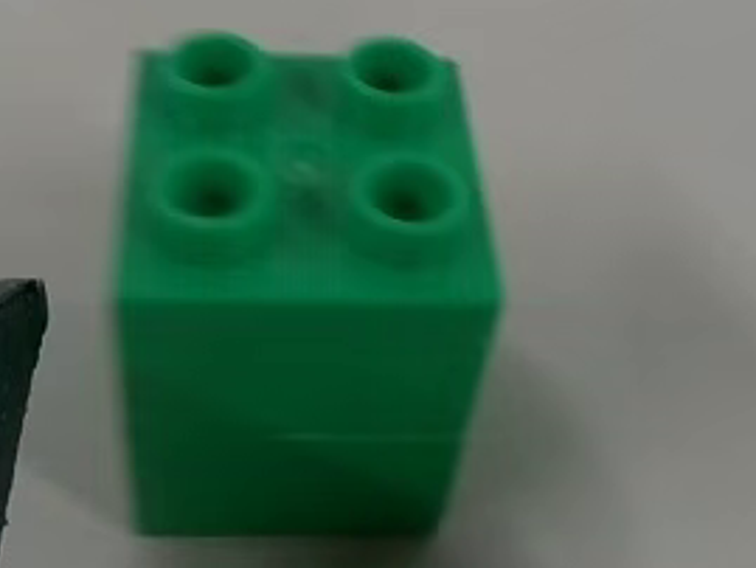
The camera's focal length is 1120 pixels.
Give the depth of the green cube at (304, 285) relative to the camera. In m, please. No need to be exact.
Somewhere near 0.10 metres.
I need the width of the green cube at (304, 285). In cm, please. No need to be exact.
Around 3 centimetres, I'd say.
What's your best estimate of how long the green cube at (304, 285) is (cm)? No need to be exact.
Estimated 5 centimetres.
